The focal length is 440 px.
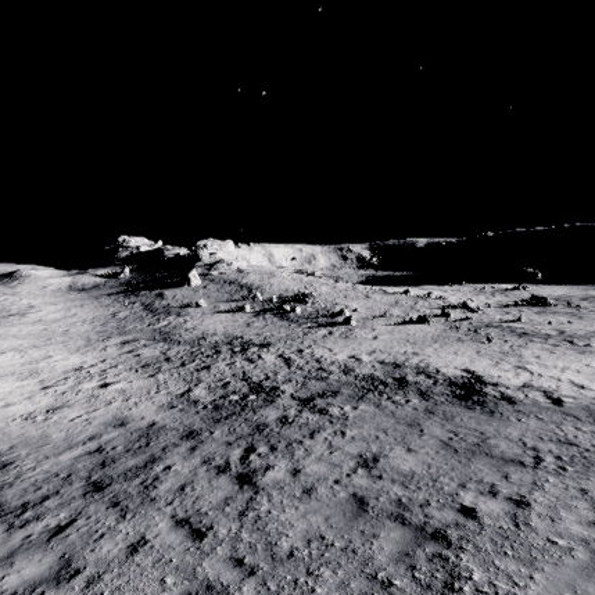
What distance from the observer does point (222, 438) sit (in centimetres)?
1422

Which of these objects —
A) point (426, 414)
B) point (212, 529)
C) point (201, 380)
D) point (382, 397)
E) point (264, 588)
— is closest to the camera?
point (264, 588)

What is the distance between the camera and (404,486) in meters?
9.29

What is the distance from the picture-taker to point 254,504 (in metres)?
8.96

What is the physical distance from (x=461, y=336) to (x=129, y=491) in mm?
30543

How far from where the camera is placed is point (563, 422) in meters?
13.3

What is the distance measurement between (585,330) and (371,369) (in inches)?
854

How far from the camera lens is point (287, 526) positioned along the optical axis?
7.86m

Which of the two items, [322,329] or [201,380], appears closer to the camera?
[201,380]

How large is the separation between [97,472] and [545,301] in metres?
60.8

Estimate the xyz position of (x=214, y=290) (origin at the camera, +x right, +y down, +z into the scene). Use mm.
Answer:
(-14268, -939, 75109)

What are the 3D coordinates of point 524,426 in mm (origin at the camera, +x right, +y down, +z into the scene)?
(6580, 3788, 13074)

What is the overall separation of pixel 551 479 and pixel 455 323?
35.9 metres

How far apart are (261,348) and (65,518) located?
83.4 feet

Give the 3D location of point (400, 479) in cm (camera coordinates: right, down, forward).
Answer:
(222, 399, 969)

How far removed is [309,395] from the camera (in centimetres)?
2001

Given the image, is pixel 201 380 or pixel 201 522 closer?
pixel 201 522

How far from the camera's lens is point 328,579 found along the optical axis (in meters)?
6.17

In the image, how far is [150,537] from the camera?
7.83 meters

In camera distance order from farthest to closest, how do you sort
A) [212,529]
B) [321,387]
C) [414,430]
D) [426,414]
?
[321,387] > [426,414] > [414,430] > [212,529]

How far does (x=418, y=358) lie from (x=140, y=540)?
22670 mm

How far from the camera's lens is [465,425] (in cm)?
1366

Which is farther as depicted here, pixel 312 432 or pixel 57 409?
pixel 57 409
